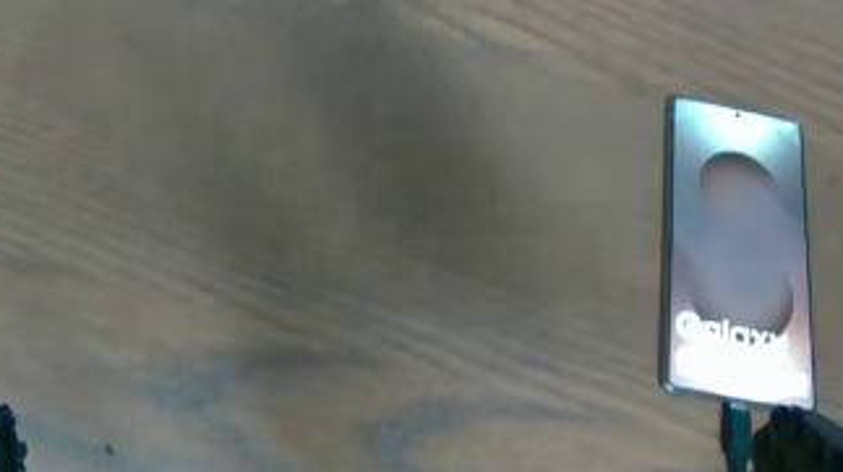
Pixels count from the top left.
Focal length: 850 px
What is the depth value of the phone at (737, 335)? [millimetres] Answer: roughly 420 millimetres
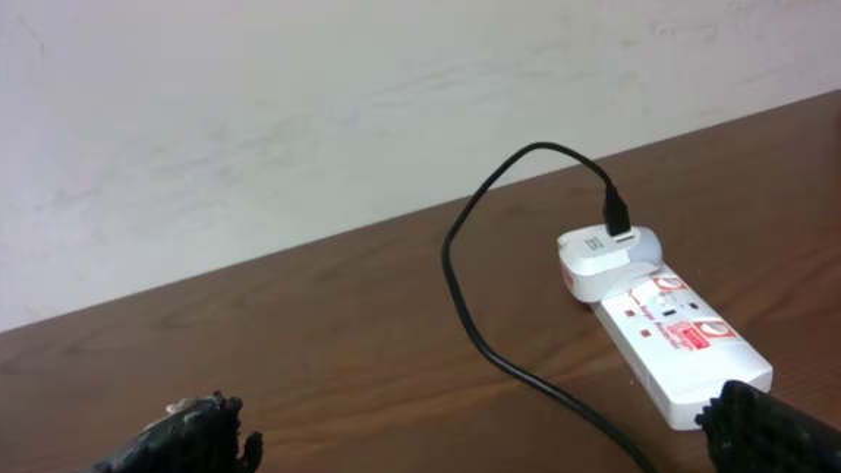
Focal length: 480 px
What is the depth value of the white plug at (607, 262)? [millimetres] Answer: roughly 334 millimetres
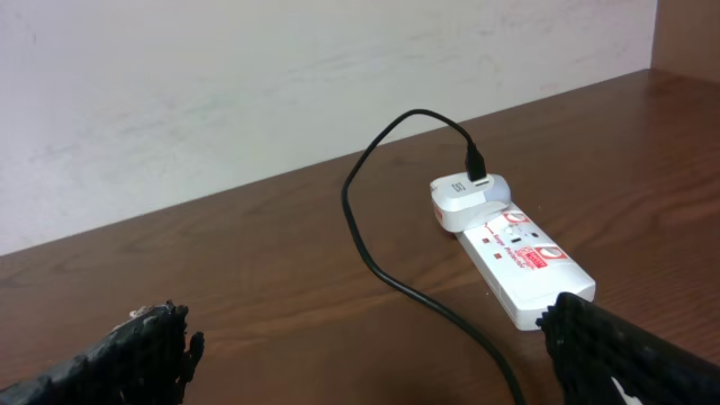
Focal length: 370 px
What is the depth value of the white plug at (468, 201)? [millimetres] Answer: roughly 333 millimetres
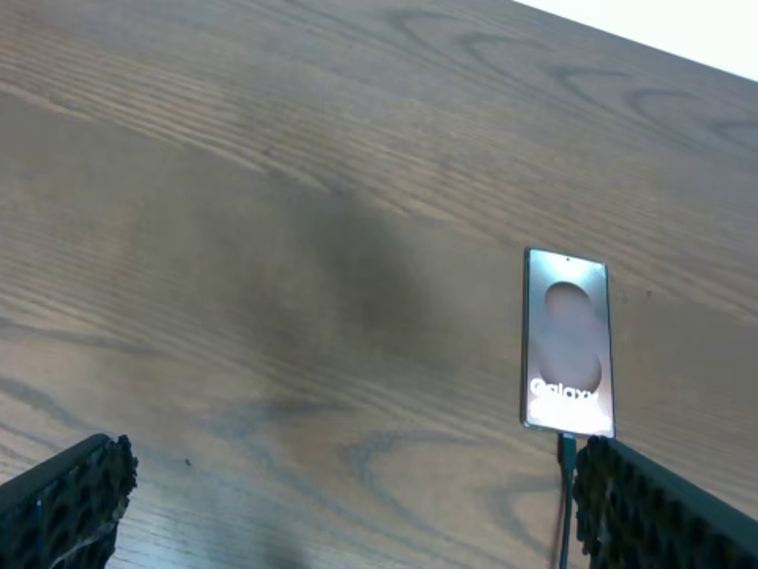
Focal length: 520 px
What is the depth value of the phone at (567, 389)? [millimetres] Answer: roughly 421 millimetres
